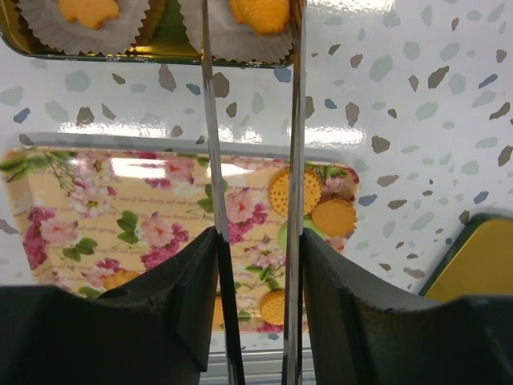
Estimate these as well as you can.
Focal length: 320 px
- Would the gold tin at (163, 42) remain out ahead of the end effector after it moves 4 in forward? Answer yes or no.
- Yes.
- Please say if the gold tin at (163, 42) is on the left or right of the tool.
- Left.
